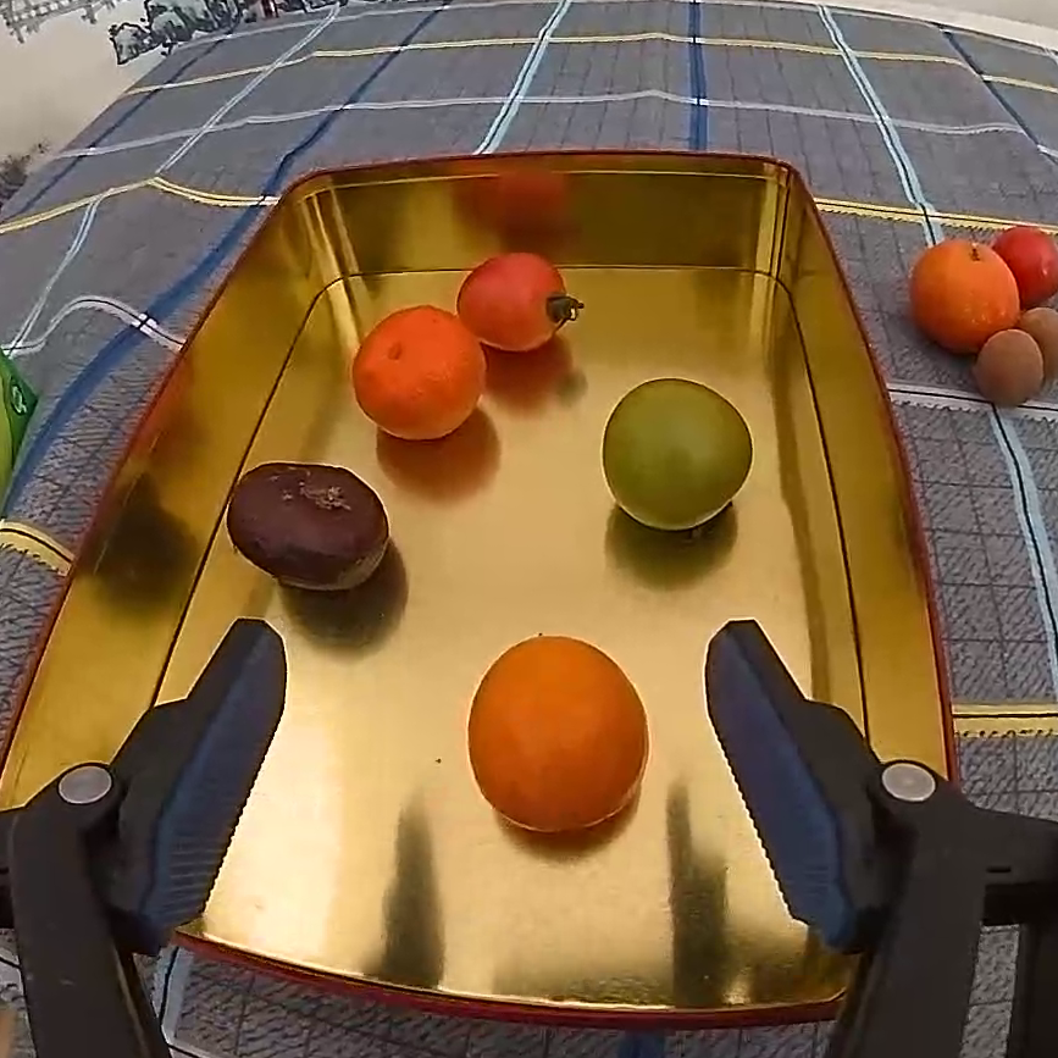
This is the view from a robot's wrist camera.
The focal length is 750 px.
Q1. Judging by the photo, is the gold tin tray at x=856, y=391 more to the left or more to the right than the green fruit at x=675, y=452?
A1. right

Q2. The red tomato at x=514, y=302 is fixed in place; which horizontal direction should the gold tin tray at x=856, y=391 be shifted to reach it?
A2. left

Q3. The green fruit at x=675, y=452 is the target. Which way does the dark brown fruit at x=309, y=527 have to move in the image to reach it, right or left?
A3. right

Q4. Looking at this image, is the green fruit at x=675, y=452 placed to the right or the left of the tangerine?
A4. right

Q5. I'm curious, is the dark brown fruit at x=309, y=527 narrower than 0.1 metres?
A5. yes

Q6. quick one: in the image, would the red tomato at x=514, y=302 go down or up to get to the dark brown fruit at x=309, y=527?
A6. down

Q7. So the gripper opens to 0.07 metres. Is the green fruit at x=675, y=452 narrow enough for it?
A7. yes

